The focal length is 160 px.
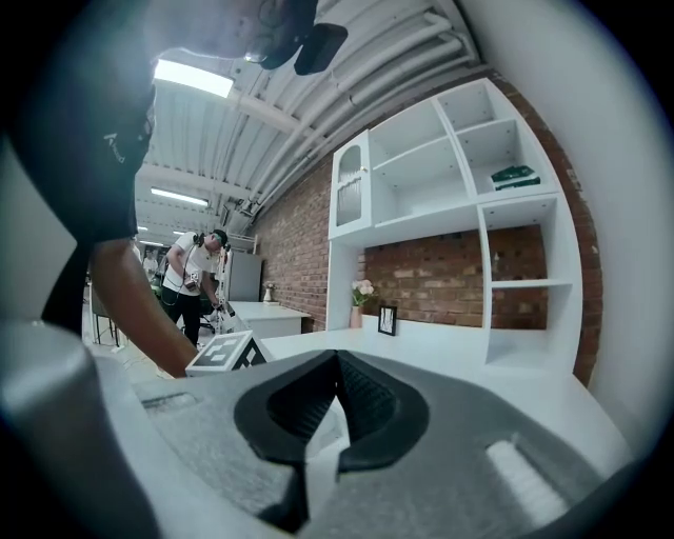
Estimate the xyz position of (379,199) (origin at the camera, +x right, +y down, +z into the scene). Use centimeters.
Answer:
(21.2, -34.8, 77.2)

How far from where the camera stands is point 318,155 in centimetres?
181.9

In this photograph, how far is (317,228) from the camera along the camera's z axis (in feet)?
5.49

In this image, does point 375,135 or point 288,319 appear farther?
point 288,319

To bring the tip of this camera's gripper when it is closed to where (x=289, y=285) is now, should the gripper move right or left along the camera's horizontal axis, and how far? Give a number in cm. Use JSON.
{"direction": "left", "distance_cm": 62.4}

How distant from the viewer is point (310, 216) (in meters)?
1.82

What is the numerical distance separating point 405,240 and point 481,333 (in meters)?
0.64

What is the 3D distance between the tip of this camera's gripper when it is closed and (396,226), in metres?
0.68

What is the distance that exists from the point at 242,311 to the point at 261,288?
1395 mm

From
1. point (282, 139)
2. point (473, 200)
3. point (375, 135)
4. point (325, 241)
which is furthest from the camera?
point (282, 139)

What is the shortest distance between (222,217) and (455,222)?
502.3cm

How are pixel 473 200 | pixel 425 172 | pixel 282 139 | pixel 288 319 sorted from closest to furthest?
pixel 473 200, pixel 425 172, pixel 288 319, pixel 282 139

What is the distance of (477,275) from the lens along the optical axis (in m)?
0.62

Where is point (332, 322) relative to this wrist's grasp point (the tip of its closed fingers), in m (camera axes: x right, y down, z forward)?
(-0.030, 0.273, 0.788)

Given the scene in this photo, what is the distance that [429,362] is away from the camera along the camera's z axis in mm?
447

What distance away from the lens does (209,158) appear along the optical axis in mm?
2043

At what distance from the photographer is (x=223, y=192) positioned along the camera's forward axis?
280.4 cm

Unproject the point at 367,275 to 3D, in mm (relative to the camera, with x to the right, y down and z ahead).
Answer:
(199, 60, 1102)

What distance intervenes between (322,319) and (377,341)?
2.591 ft

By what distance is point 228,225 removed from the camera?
4.16 meters

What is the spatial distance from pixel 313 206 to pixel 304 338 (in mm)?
1522

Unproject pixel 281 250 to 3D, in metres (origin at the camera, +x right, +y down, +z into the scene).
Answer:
(-0.849, -0.250, 2.289)

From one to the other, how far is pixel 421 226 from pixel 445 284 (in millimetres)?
337

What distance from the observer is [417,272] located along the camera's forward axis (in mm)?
847

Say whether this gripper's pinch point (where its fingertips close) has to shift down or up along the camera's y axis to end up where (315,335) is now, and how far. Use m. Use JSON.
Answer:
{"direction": "down", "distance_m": 0.299}

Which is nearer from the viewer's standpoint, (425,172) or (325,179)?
(425,172)

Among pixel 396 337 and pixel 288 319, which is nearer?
pixel 396 337
